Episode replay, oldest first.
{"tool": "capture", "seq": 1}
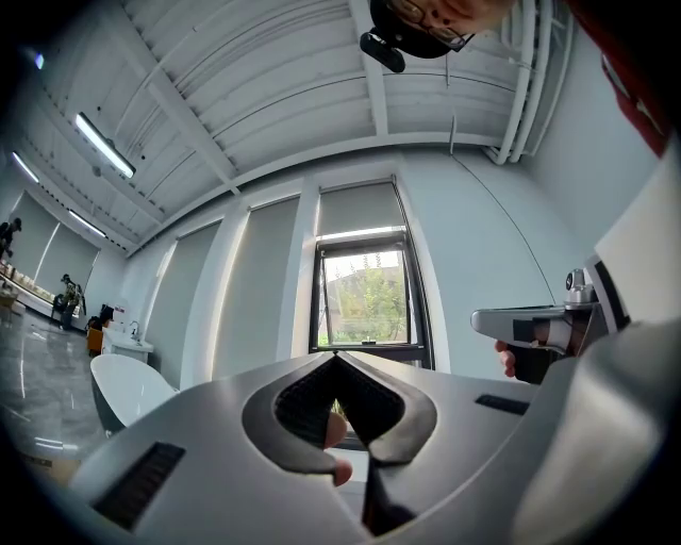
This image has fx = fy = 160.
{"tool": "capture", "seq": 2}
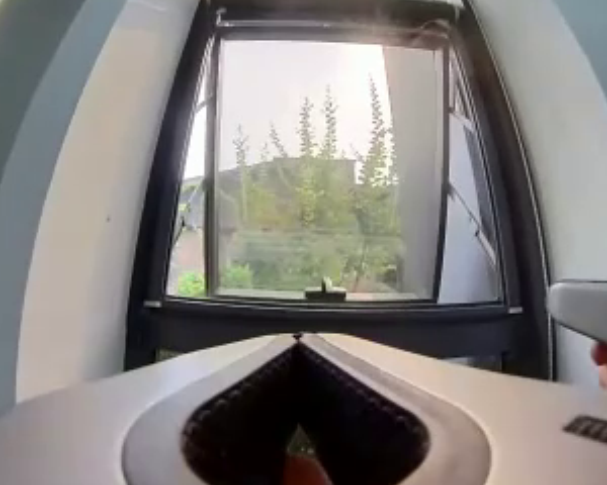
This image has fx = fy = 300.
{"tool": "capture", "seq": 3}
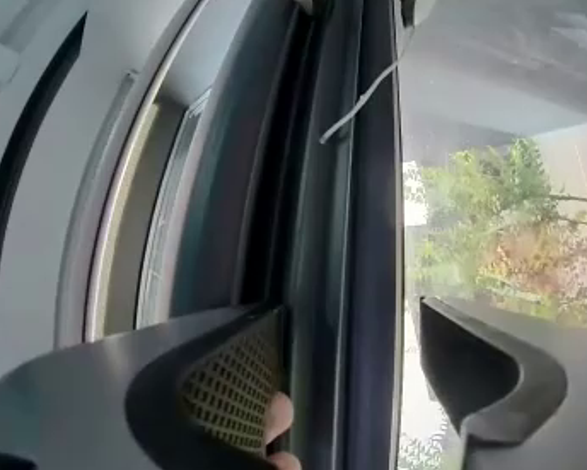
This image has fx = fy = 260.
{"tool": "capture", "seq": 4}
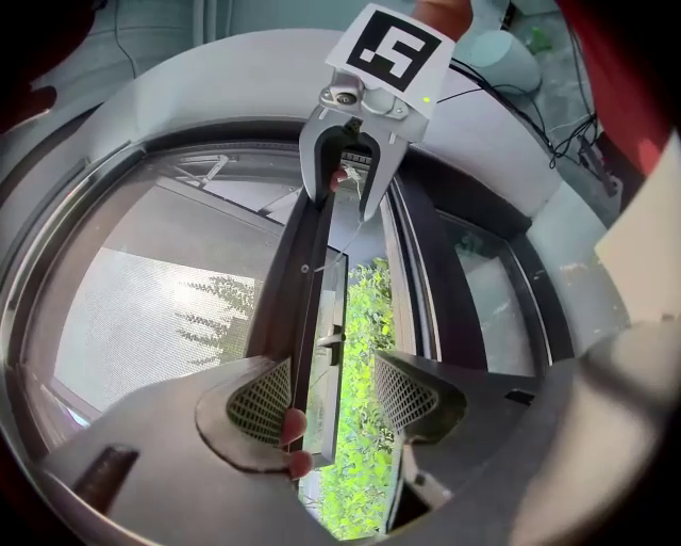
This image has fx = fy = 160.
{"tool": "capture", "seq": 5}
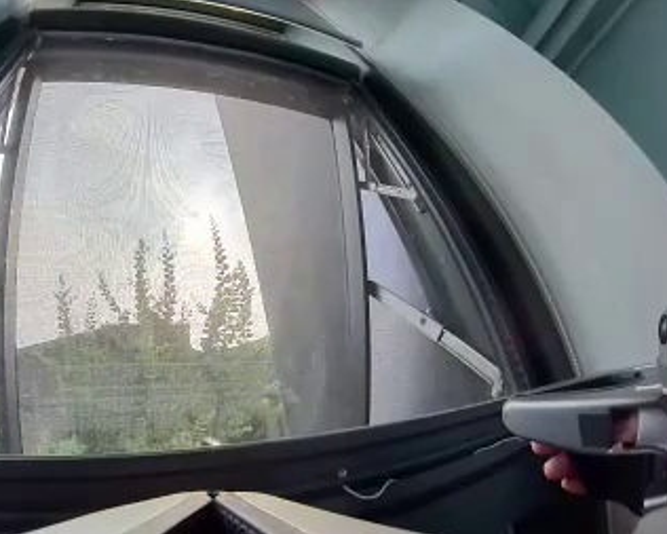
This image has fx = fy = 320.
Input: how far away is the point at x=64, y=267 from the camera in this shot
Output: 15.2 inches
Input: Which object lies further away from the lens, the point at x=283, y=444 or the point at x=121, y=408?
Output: the point at x=121, y=408
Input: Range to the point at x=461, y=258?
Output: 19.6 inches
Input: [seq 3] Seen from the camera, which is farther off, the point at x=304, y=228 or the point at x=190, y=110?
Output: the point at x=190, y=110
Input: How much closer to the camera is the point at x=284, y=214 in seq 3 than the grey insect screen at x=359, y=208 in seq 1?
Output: 47.9 inches
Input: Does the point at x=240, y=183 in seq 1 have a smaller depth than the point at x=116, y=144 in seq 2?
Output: no
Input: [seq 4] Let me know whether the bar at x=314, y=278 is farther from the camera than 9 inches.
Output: no
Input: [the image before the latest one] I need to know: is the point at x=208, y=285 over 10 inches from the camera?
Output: yes
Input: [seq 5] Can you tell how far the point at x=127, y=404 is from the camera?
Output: 15.7 inches
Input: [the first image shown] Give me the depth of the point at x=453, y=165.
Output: 42.1 inches
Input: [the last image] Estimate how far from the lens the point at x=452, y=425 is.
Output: 11.9 inches
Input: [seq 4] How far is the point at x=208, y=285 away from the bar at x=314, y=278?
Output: 15.2 inches
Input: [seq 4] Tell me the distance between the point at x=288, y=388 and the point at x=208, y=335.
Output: 14.0 inches
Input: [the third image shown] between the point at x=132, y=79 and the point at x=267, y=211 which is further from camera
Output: the point at x=132, y=79
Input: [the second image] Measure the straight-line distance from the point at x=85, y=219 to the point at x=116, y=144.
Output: 4.9 inches
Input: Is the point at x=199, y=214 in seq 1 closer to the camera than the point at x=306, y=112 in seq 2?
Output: no
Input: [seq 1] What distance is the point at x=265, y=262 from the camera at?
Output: 51.5 inches
